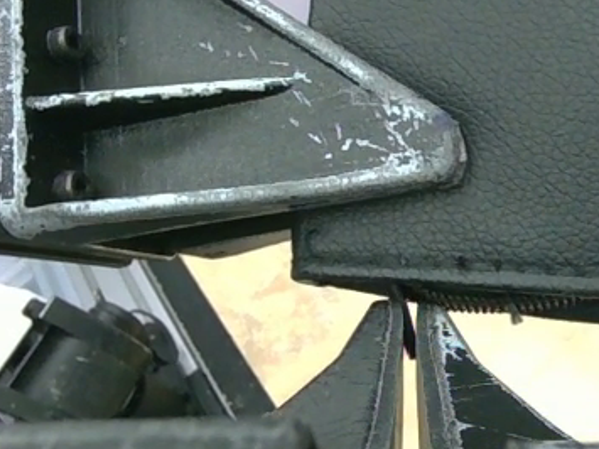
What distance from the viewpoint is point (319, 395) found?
0.311 feet

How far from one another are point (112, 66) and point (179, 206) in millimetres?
37

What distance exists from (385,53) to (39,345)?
36.0cm

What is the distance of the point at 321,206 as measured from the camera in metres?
0.14

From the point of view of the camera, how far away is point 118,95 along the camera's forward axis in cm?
14.4

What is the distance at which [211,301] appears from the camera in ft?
2.05

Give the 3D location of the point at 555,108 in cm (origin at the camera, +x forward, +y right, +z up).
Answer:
(12.7, 4.7, 2.1)

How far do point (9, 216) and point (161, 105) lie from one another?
0.03 m

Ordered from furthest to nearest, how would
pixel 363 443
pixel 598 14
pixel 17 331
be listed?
pixel 17 331
pixel 598 14
pixel 363 443

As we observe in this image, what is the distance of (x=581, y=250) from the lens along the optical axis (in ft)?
0.41

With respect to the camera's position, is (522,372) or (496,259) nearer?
(496,259)

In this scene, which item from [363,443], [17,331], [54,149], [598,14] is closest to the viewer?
[363,443]

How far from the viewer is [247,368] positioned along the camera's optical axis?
1.857 ft

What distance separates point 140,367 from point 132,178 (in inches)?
13.55

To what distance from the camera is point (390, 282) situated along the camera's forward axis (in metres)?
0.14

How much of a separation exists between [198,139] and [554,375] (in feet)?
1.19

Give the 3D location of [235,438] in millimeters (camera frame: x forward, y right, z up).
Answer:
(35, -3, -10)

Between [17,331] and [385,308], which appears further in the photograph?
[17,331]

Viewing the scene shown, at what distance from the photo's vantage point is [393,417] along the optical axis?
0.09 metres

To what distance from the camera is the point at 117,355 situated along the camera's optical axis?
0.46m

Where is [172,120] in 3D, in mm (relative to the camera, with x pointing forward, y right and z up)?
(150, -24, 21)
